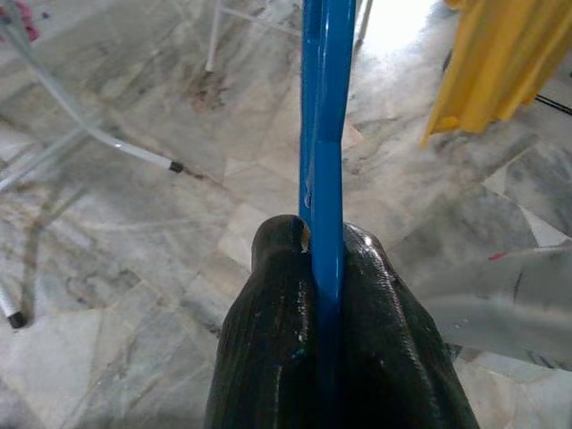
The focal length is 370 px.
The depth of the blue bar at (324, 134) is 0.07 meters.
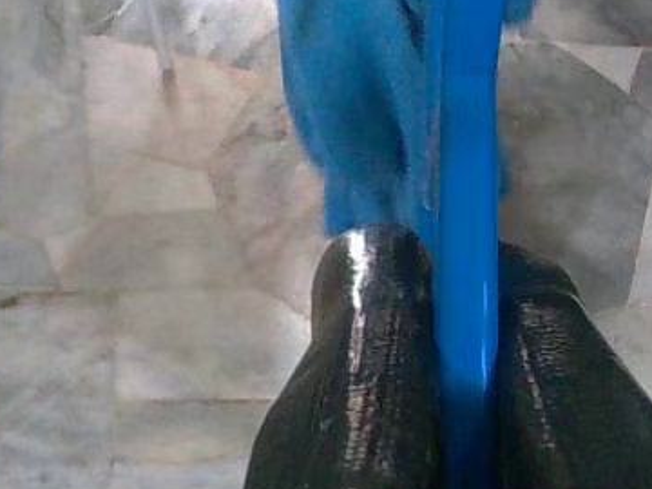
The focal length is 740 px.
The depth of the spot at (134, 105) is 1.13 meters.
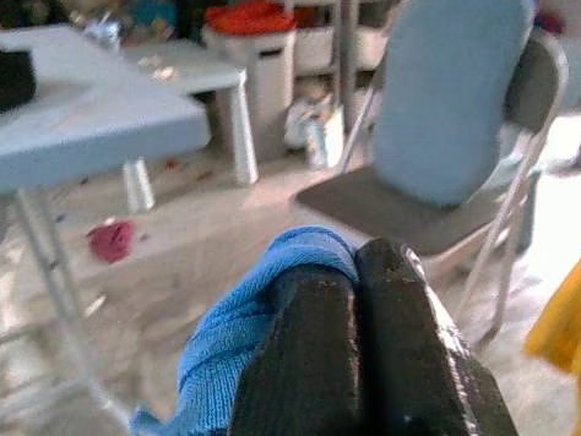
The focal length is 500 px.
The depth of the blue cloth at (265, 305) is 0.09 meters.
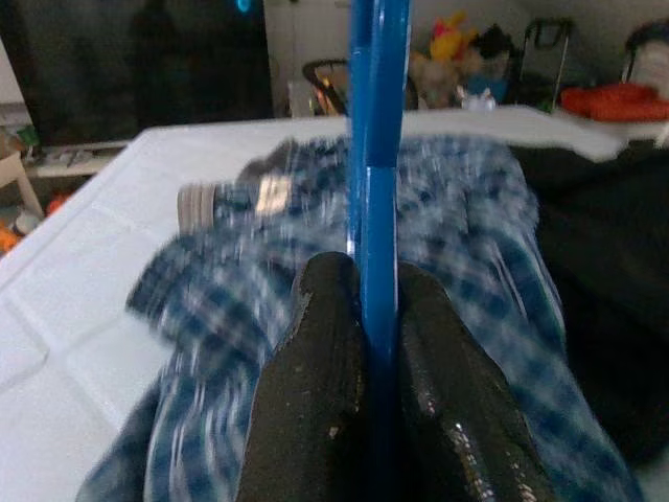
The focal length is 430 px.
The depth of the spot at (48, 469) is 0.19 meters.
